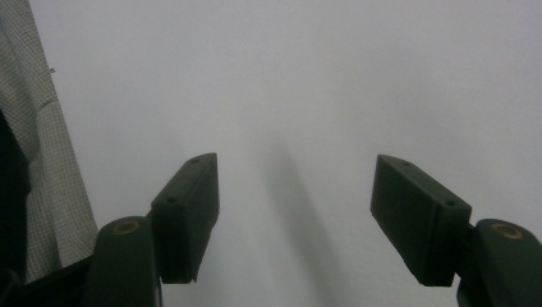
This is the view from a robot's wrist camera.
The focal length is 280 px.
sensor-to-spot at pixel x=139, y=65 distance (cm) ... 17.0
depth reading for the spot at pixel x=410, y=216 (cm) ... 7.9
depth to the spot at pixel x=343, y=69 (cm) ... 17.2
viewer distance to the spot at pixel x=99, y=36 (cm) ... 17.3
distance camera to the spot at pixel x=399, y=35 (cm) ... 17.8
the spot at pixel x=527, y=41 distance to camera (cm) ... 18.1
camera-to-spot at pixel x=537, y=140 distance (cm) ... 16.8
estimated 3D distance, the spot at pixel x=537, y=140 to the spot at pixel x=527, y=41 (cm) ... 6.7
